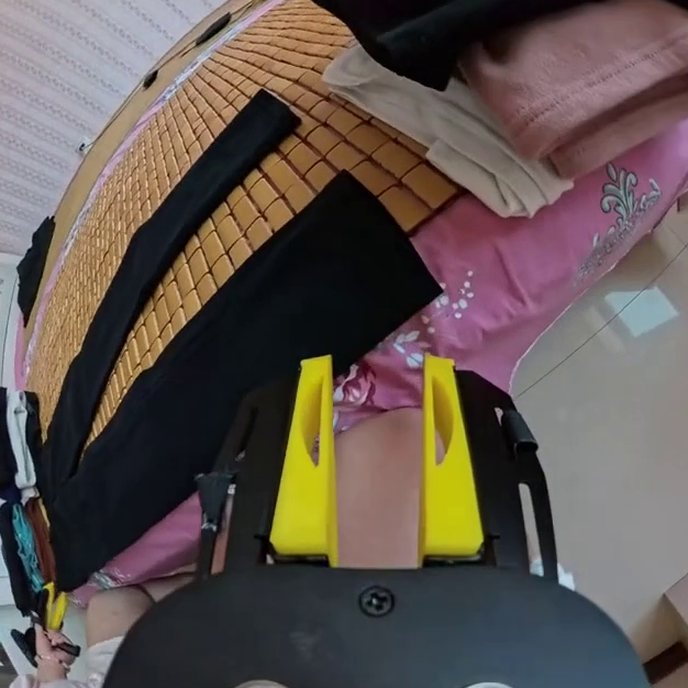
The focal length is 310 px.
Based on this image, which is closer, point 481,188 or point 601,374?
point 481,188

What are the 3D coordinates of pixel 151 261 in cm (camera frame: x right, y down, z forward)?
(-25.4, -10.9, 35.7)

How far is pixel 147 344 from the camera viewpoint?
1.141 ft

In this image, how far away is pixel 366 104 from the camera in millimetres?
238

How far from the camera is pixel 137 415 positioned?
0.326m

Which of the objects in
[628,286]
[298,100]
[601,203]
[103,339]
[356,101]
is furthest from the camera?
[628,286]

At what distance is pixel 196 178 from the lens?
1.155 feet

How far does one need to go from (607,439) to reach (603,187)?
0.641 meters

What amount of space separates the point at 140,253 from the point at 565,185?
48.7 centimetres

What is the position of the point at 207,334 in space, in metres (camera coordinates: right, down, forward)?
(-0.131, -0.010, 0.281)

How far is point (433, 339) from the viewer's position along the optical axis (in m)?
0.208

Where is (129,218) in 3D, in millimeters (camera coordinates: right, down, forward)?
(-419, -243, 495)

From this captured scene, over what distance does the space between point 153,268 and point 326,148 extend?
0.838 ft

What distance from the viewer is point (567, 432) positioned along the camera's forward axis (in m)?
0.570

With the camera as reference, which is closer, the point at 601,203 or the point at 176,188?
the point at 601,203

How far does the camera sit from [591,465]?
0.524 metres

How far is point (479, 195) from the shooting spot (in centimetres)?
17.5

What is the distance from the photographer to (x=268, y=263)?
25.8 centimetres

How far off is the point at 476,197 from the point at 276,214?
0.586 ft

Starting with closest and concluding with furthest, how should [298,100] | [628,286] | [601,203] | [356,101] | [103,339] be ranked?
1. [601,203]
2. [356,101]
3. [298,100]
4. [103,339]
5. [628,286]

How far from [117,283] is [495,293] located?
1.692 ft

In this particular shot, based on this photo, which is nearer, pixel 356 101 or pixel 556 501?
pixel 356 101

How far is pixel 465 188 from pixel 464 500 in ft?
0.654
